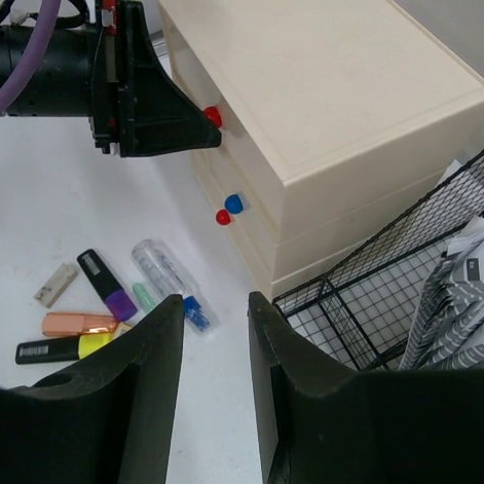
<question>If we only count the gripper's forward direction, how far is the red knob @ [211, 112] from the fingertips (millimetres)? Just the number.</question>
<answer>214</answer>
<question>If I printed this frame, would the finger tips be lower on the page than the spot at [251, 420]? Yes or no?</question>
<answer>no</answer>
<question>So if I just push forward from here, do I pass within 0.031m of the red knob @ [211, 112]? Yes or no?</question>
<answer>no</answer>
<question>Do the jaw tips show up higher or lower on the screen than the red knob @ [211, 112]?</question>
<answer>lower</answer>
